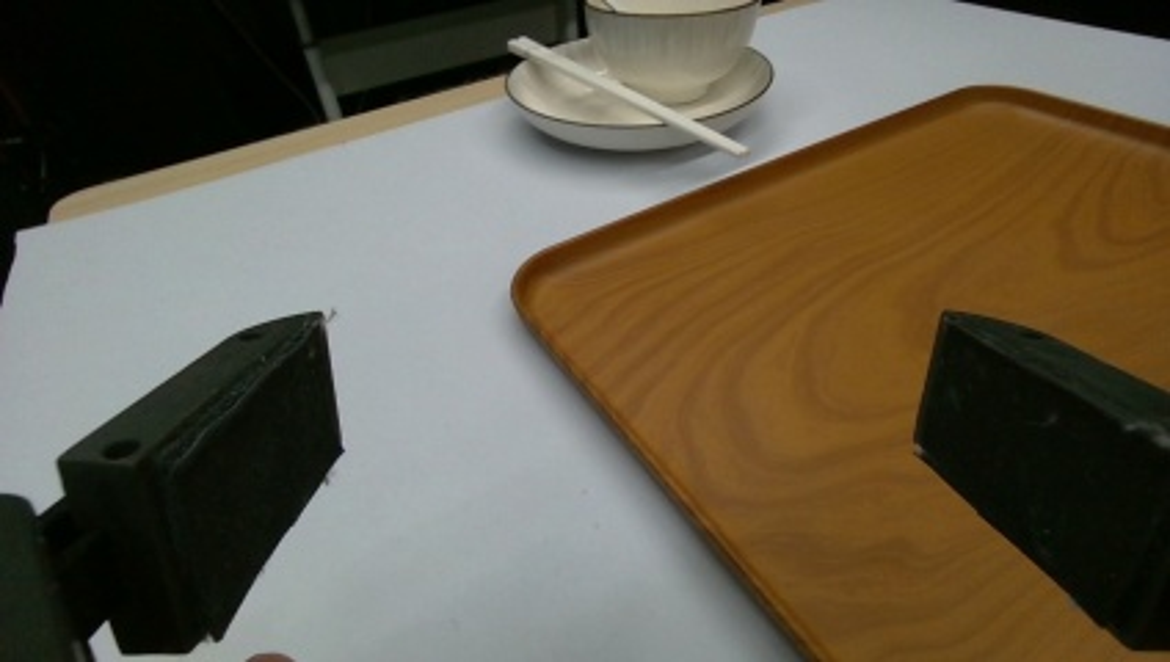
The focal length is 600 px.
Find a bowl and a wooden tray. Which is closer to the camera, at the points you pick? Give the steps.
Bowl: pixel (669, 42), depth ≈ 36.9 cm
Wooden tray: pixel (732, 313), depth ≈ 26.1 cm
Depths: 26.1 < 36.9
Closer: wooden tray
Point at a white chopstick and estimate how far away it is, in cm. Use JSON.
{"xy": [522, 45], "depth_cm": 44.6}
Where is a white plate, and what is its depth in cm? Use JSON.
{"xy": [547, 89], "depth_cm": 44.5}
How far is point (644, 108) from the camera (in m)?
0.358
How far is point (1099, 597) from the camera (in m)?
0.065
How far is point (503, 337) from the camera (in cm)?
26.5
